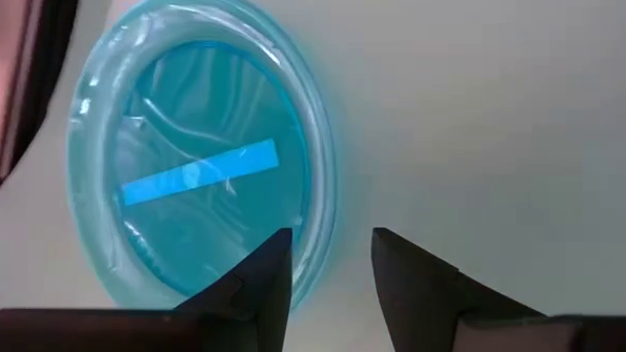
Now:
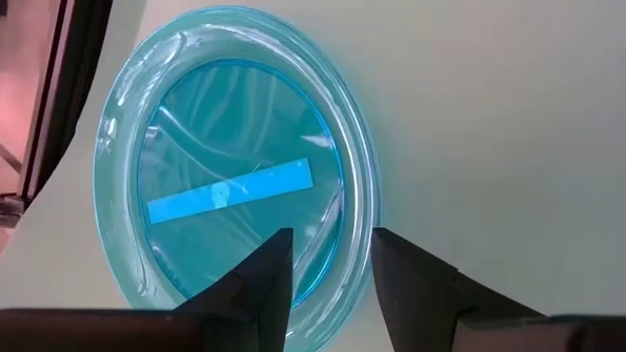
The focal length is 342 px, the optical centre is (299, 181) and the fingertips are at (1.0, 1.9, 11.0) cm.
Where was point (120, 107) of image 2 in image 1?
[93, 87]
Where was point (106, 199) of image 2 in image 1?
[80, 178]
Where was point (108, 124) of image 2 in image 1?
[81, 104]
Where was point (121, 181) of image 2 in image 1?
[95, 160]
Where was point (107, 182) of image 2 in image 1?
[81, 161]
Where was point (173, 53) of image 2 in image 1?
[142, 35]
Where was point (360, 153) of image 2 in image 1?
[323, 135]
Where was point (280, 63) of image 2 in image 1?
[249, 46]
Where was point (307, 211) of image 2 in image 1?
[274, 190]
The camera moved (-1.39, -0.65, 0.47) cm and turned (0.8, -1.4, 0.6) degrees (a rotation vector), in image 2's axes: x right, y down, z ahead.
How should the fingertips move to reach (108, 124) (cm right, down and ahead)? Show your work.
Same point in image 1: (81, 104)
Lens distortion: small, but the shift is too small to rely on once the turn is undone
Depth by eye ≈ 20.2 cm
Right of the camera = (x - centre x) · depth / focal length = (108 - 299) · 20.2 / 342 = -11.3 cm
Down from the camera = (y - centre y) · depth / focal length = (124 - 181) · 20.2 / 342 = -3.4 cm
From the fingertips = (right, down, depth) - fingertips = (-11.3, -3.4, 20.2) - (1.0, 1.9, 11.0) = (-12.3, -5.3, 9.2) cm
If I closed now, would that point be between the fingertips? no
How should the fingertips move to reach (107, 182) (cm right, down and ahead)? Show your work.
Same point in image 1: (81, 161)
Lens distortion: small, but the shift is too small to rely on once the turn is undone
Depth by eye ≈ 20.6 cm
Right of the camera = (x - centre x) · depth / focal length = (107 - 299) · 20.6 / 342 = -11.6 cm
Down from the camera = (y - centre y) · depth / focal length = (182 - 181) · 20.6 / 342 = 0.1 cm
From the fingertips = (right, down, depth) - fingertips = (-11.6, 0.1, 20.6) - (1.0, 1.9, 11.0) = (-12.6, -1.8, 9.6) cm
If I closed now, would that point be between the fingertips? no
